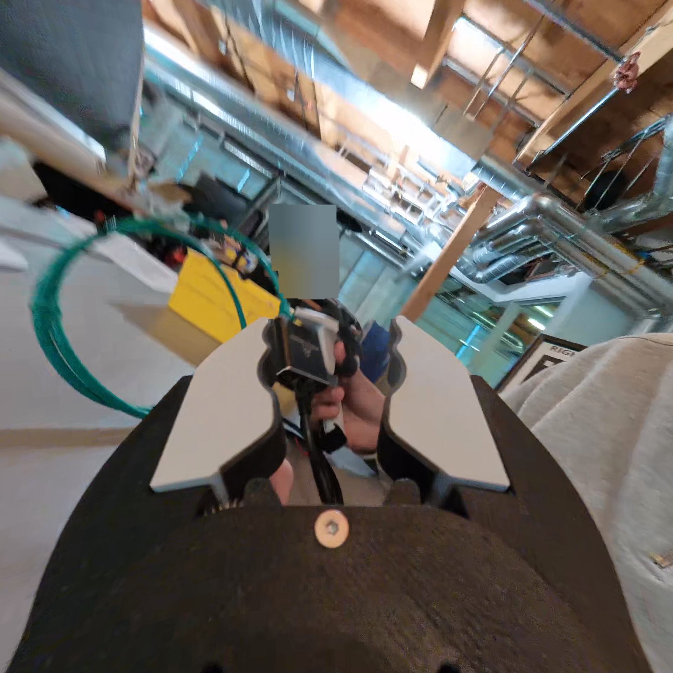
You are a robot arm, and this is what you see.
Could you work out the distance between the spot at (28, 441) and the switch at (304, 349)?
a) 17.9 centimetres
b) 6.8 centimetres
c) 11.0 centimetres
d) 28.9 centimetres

a

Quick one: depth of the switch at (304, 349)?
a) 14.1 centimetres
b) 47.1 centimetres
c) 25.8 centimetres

c

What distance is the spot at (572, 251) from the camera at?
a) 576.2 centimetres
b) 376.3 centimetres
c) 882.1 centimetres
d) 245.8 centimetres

d

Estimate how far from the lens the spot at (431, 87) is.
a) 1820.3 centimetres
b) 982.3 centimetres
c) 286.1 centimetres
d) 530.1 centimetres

c

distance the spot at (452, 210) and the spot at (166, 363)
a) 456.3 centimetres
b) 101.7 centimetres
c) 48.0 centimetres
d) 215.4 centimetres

a

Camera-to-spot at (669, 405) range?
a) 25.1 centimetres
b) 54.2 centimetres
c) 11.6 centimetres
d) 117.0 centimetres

a

